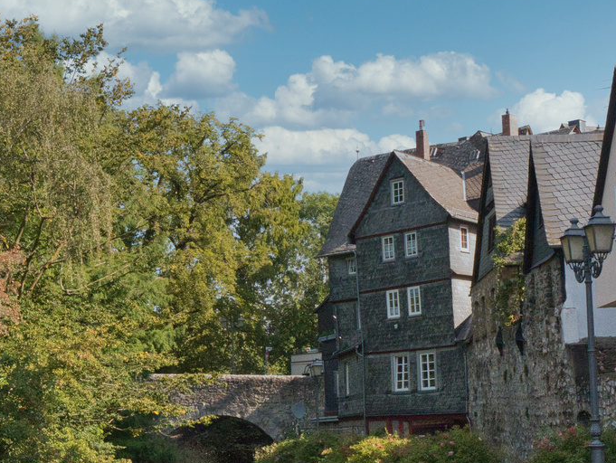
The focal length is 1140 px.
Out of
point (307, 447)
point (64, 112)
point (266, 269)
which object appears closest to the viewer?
point (64, 112)

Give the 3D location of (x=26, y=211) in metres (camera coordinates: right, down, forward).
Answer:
(-6.35, -0.43, 26.61)

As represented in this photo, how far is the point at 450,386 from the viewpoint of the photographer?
127 ft

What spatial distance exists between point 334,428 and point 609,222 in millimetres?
35536

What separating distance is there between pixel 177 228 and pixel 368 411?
984 cm

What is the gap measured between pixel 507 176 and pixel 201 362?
27.3 metres

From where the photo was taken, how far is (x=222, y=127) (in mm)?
43440

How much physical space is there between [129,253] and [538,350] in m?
14.6

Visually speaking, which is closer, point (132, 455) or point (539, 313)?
point (539, 313)

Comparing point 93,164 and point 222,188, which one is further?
point 222,188

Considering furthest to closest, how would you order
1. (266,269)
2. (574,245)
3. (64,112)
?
1. (266,269)
2. (64,112)
3. (574,245)

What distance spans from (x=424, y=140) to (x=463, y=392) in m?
17.2

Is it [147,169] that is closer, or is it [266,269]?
[147,169]

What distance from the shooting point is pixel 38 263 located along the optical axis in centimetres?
2701

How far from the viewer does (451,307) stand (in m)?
39.6

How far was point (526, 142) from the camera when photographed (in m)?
32.4

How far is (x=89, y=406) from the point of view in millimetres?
20568

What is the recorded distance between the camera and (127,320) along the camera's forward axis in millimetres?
28874

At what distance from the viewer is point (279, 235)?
53.9 meters

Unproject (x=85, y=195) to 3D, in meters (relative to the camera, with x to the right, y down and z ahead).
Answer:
(-4.79, -0.75, 25.31)

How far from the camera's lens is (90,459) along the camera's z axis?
67.8 ft

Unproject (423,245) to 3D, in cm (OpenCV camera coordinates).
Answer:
(418, 50, 4094)

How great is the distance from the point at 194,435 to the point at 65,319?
107 feet
